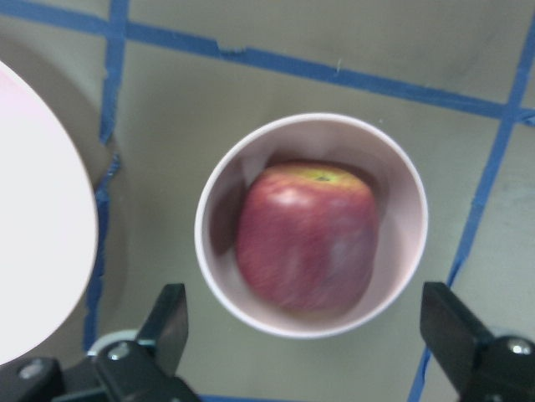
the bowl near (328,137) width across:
12.6 centimeters
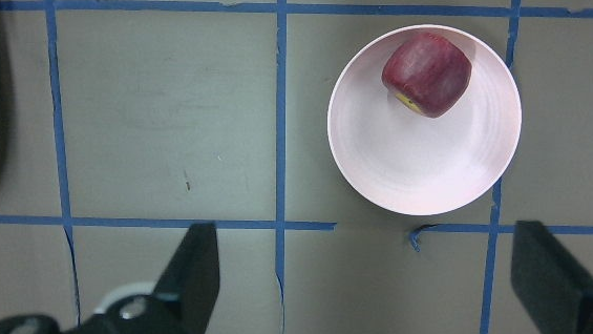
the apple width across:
7.3 centimeters
